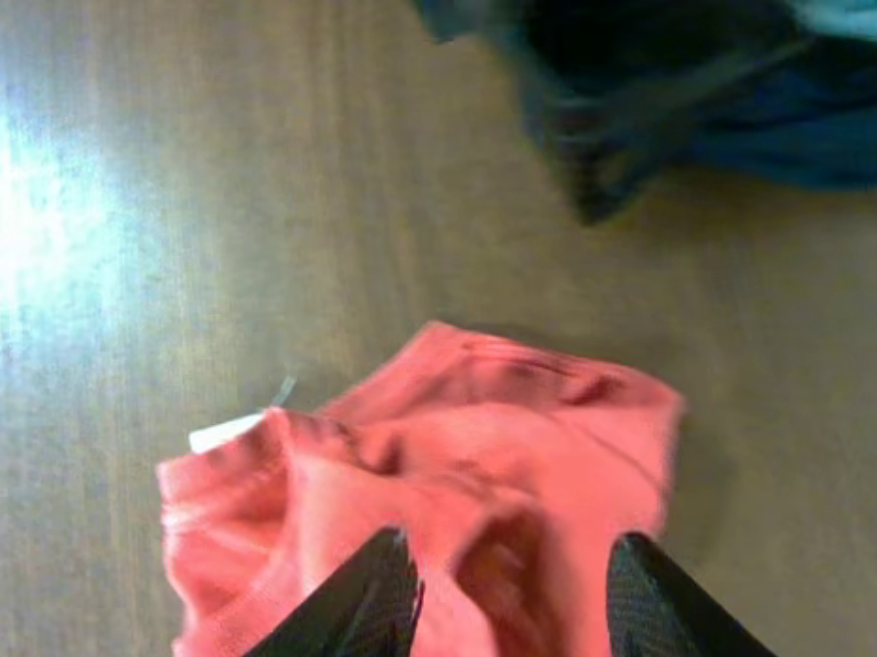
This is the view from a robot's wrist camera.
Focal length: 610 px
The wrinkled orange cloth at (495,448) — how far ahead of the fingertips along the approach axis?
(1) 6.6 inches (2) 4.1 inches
2
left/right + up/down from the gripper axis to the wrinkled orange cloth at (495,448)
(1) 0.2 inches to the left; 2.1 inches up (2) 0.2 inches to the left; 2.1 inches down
2
